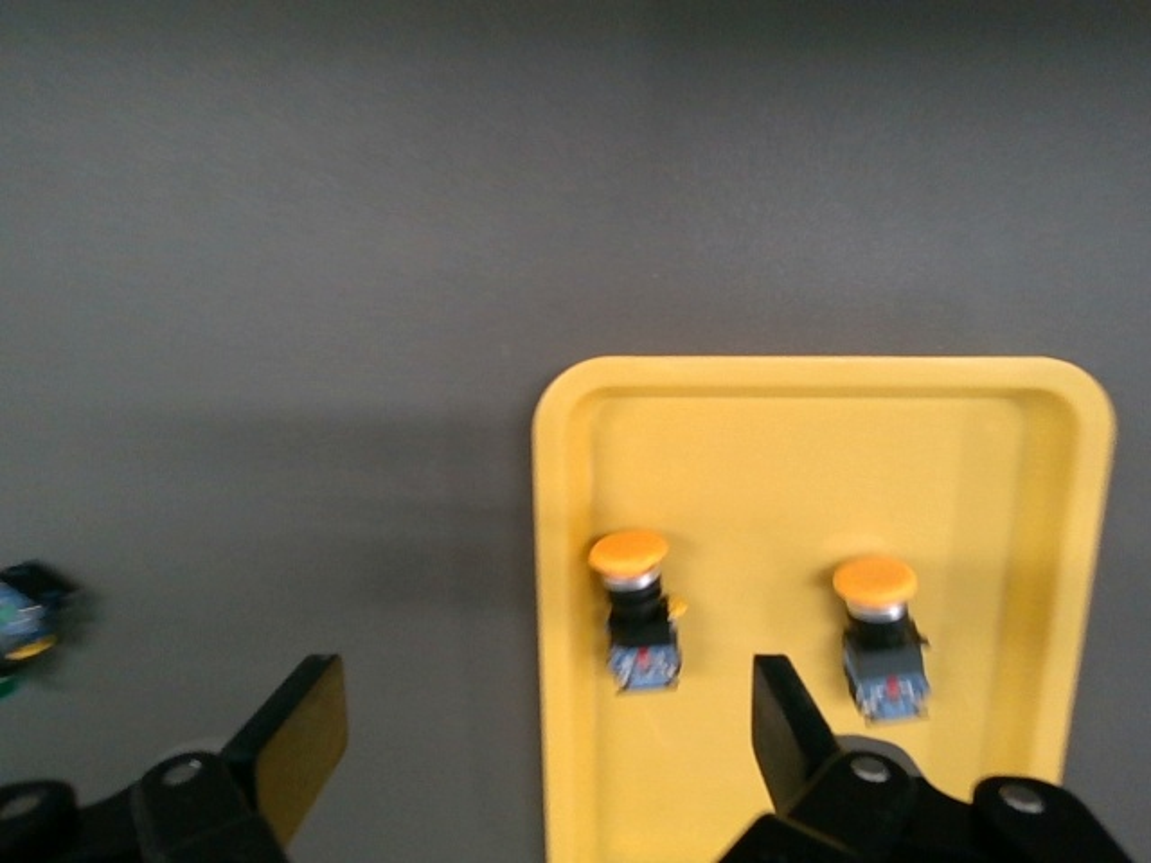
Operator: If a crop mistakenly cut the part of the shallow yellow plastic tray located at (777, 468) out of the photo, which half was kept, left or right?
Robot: Left
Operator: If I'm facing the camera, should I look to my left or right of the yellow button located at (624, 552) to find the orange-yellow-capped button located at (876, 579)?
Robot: Left
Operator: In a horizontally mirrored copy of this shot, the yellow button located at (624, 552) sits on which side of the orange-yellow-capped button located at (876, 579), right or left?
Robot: Right
